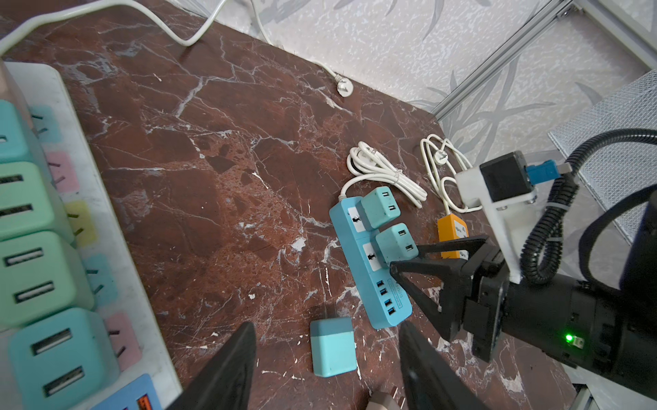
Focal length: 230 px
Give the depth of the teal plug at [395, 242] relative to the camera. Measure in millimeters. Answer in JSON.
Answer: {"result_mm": 269}
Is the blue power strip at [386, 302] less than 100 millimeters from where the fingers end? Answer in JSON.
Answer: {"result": false}
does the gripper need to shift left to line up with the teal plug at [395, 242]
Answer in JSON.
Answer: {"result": false}
